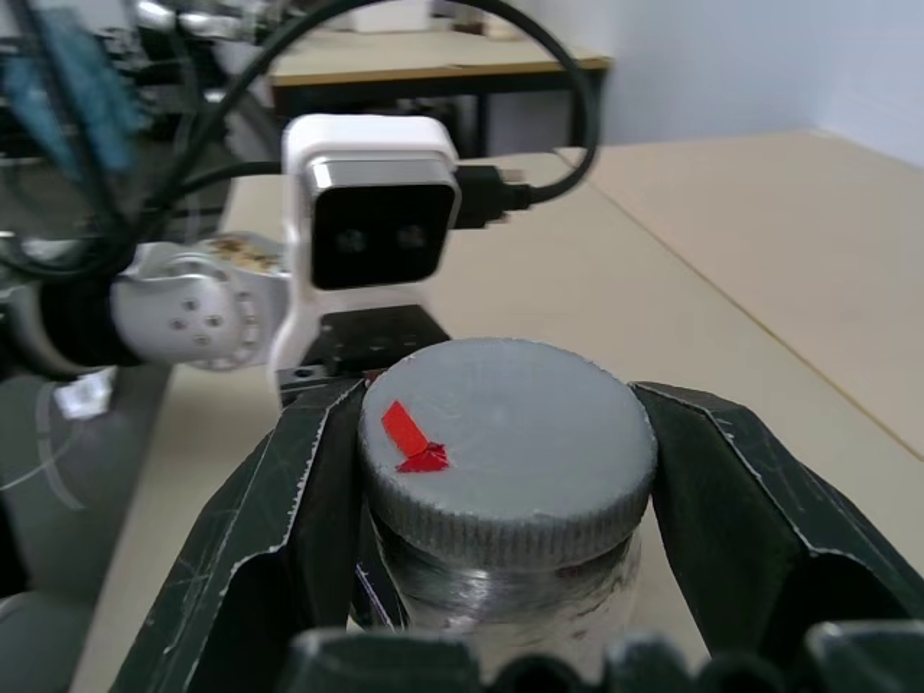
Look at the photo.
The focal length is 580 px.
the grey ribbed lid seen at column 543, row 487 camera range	7.8 centimetres
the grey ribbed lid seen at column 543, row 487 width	4.3 centimetres
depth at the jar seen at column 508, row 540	7.6 centimetres
